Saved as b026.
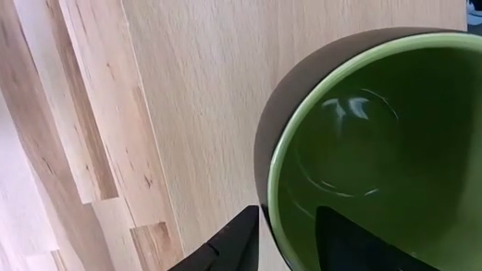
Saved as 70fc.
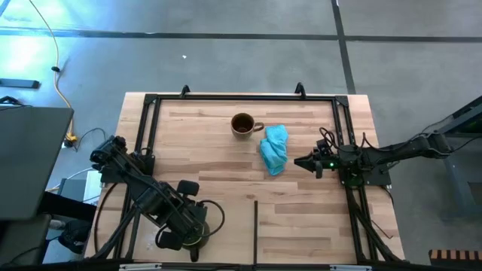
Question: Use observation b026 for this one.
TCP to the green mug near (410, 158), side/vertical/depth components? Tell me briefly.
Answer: 6.3 cm right, 0.9 cm up and 4.6 cm forward, gripper frame.

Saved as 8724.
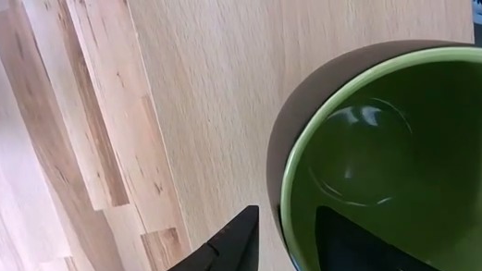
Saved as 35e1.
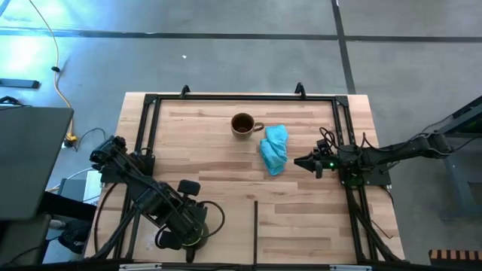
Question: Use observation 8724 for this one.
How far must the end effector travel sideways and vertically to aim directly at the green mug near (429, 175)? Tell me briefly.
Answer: The move is 6.6 cm right and 0.5 cm up.

